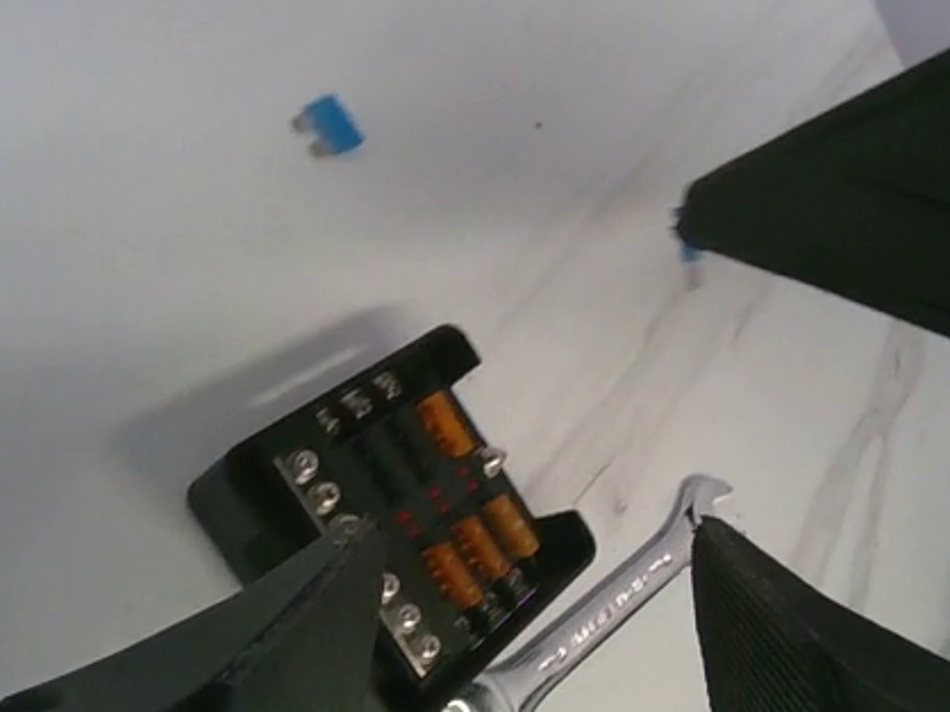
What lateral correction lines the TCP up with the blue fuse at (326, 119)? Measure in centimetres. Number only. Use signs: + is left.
6
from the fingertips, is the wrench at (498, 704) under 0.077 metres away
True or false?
false
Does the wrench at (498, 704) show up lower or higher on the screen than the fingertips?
lower
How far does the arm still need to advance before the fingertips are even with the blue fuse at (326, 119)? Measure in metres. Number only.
0.19
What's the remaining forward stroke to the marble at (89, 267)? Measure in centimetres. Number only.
10
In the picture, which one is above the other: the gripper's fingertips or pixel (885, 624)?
the gripper's fingertips
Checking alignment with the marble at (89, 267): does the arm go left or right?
left
